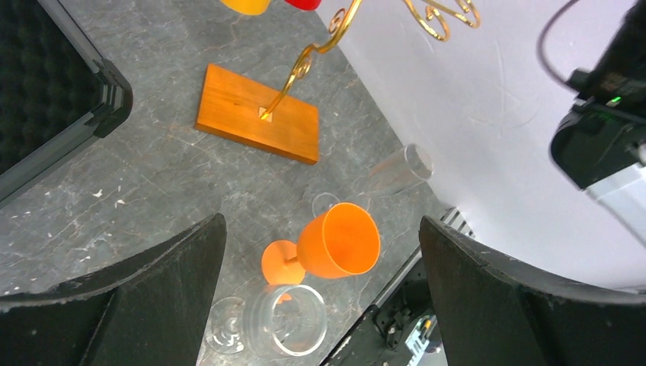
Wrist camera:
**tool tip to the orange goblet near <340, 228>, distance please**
Approx. 10.8 in.

